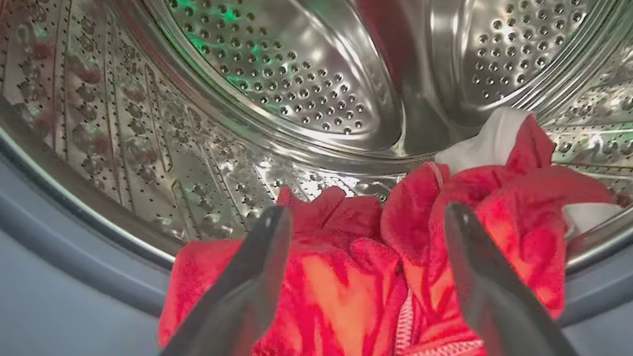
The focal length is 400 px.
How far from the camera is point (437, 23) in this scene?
14.46 inches

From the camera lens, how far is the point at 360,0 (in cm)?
37.2

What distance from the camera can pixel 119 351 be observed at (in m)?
0.167

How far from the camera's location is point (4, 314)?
5.76 inches

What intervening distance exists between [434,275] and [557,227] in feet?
0.225

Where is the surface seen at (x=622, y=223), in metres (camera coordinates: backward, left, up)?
(-0.169, -0.142, -0.022)

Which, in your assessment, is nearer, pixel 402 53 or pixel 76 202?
pixel 76 202

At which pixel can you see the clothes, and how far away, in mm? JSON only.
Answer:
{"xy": [351, 306], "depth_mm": 182}

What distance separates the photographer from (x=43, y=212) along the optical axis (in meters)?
0.176

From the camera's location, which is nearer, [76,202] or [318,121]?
[76,202]

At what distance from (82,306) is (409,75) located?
337 mm

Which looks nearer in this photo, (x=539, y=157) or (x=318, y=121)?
(x=539, y=157)

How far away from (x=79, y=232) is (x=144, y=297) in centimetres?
3.9

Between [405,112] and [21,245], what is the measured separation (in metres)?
0.346

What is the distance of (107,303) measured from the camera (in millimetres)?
178

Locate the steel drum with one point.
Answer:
(270, 46)

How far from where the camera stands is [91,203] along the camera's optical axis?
19.5 centimetres

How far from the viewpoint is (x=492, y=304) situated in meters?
0.071

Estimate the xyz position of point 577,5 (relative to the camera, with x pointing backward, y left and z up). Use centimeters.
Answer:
(-32.4, -23.7, 15.7)
